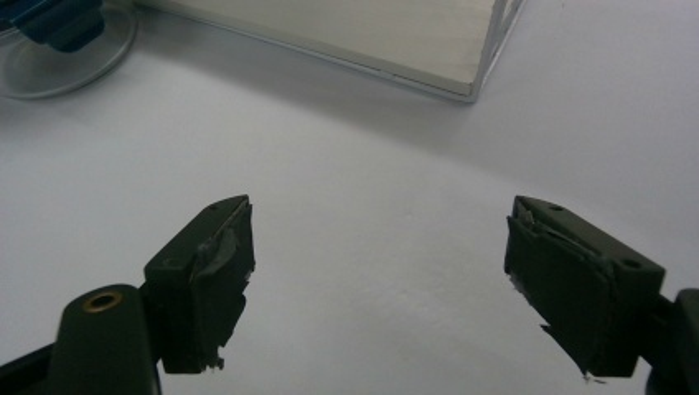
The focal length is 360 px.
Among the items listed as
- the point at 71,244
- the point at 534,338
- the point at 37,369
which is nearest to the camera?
the point at 37,369

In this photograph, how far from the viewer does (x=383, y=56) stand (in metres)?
0.232

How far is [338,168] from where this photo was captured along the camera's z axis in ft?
0.697

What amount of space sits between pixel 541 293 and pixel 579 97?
0.607 ft

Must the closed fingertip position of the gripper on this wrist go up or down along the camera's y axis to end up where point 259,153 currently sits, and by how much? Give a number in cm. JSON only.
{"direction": "up", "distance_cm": 3.4}

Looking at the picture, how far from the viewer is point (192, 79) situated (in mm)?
266

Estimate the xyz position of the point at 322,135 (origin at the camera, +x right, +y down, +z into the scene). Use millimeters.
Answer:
(-17, -39, 226)

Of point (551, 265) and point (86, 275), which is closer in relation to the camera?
point (551, 265)

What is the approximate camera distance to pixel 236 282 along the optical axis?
8.4 cm

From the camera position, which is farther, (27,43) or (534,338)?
(27,43)

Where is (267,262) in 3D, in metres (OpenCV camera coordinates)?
(-0.043, 0.035, 0.189)

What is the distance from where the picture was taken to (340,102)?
0.780 ft

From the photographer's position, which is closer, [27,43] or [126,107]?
[126,107]

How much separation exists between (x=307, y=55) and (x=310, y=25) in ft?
0.066

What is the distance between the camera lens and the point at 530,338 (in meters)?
0.159

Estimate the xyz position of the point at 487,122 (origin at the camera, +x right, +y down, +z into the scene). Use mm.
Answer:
(84, -45, 217)

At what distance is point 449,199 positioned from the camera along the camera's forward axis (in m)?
0.195

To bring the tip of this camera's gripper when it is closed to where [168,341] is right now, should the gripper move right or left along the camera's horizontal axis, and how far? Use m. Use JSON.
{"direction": "left", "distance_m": 0.043}

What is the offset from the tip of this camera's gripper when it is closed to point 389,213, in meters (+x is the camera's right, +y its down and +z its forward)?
(0.013, 0.002, 0.083)

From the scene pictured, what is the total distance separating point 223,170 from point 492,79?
181mm

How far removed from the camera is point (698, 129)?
0.199 m

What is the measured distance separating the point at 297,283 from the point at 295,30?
0.180 m

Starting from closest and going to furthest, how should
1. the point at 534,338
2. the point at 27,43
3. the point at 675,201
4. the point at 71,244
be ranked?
the point at 534,338 → the point at 675,201 → the point at 71,244 → the point at 27,43

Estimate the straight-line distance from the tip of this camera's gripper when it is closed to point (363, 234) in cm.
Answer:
8.0

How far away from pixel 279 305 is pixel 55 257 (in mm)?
138

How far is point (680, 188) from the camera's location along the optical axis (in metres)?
0.184

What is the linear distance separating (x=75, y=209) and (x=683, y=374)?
0.276 meters
